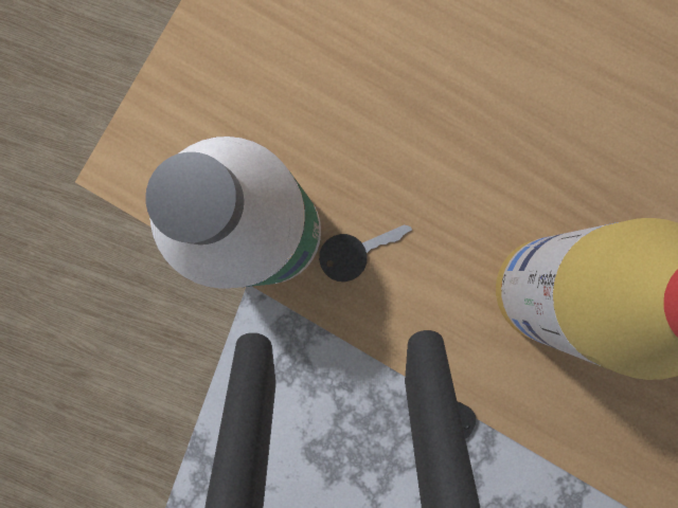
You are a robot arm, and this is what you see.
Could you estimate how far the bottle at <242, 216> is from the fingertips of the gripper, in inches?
Approx. 4.8 inches
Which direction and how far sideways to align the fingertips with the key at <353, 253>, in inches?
0.4 inches to the right
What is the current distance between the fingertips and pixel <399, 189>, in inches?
Approx. 10.1 inches
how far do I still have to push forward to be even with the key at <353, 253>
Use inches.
Approx. 8.3 inches
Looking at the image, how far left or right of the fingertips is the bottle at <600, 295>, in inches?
3.6 inches to the right
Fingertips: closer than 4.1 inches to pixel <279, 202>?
No
